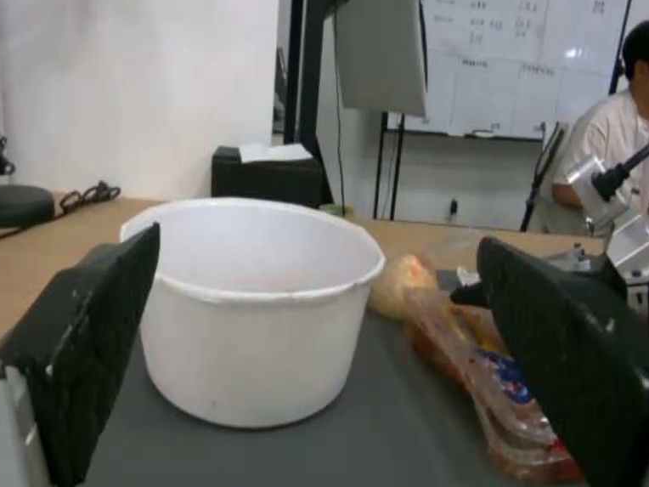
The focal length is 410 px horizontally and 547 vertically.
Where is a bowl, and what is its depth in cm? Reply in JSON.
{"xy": [251, 318], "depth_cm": 25.6}
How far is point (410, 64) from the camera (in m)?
1.673
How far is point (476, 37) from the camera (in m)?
2.603
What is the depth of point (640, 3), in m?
2.585
